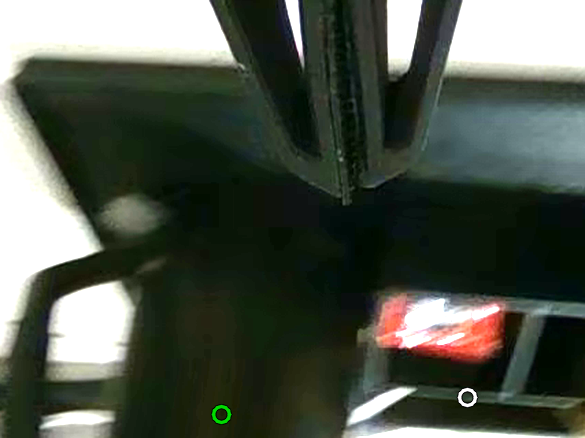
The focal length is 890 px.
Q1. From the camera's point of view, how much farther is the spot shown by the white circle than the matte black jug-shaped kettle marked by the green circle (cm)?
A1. Approximately 10.1 centimetres

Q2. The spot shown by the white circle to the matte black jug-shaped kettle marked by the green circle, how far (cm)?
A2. Approximately 16.7 centimetres

